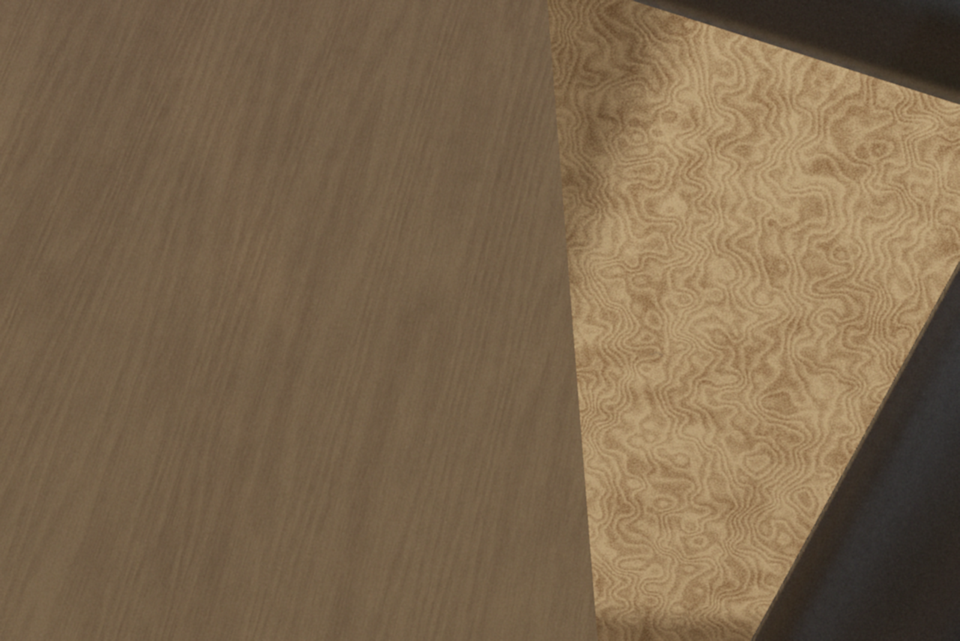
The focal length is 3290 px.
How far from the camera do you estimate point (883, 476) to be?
21.34 inches

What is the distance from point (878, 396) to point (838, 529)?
1.701ft

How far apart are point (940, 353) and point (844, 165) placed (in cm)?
49.6

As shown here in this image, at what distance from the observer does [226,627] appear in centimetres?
207.5

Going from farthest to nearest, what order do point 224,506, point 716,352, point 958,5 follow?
point 224,506
point 716,352
point 958,5

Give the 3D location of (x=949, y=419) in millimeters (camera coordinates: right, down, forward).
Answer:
(75, 16, 523)

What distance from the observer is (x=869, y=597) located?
1.809 feet

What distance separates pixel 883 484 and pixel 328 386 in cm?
172.1

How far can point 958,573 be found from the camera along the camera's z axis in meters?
0.54

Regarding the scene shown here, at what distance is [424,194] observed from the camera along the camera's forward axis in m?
2.42

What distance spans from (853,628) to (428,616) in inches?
59.86

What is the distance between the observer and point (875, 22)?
19.62 inches

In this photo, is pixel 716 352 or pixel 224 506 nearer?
pixel 716 352

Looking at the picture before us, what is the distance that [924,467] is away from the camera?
1.742 ft

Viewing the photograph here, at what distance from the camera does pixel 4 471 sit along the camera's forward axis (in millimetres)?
2211

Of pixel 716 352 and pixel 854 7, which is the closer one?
pixel 854 7

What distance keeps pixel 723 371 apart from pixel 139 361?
1.26 metres

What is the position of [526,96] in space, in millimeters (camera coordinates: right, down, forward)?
(36, -171, 2507)

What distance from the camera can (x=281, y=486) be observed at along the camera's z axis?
217.7 centimetres

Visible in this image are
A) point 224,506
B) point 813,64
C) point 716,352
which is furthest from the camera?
point 224,506

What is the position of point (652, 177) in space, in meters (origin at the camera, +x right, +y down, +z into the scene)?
(0.054, -0.045, 1.031)

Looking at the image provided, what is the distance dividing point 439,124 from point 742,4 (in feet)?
6.47

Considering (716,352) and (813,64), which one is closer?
(813,64)
